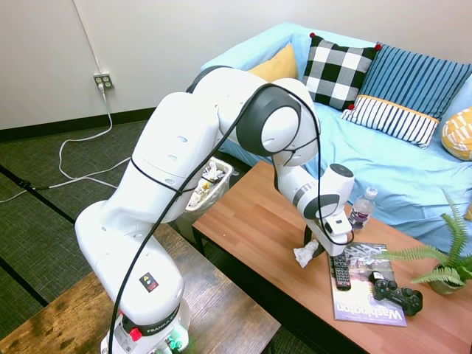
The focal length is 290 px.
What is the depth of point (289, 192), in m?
0.773
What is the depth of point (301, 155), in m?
0.560
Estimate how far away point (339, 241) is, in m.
0.808
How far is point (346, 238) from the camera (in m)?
0.814
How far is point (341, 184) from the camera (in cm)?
74.5
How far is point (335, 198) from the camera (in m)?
0.736
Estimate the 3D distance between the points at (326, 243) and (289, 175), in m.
0.245
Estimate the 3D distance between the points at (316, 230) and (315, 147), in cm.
41.8
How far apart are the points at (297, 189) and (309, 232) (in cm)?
25.9
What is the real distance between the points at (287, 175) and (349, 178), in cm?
15.9
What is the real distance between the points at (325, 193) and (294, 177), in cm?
9.4
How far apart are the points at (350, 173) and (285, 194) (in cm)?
17.9
